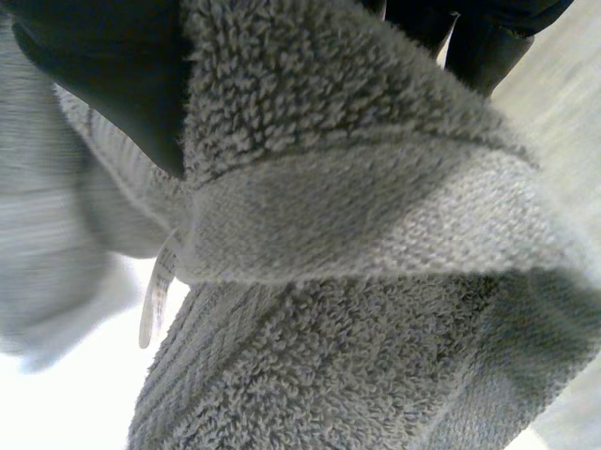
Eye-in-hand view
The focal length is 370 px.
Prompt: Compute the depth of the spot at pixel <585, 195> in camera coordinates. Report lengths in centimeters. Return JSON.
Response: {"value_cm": 53.6}

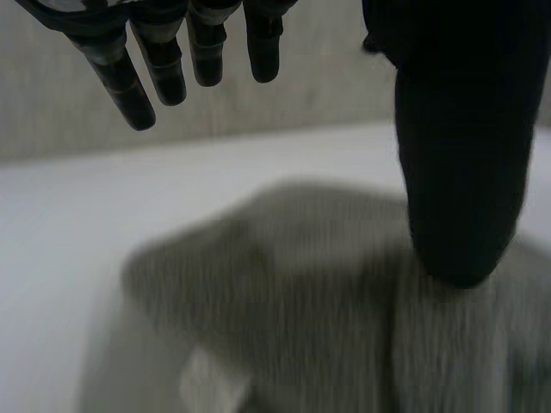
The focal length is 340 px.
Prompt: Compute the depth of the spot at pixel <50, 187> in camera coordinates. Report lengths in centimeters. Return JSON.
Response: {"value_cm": 50.0}

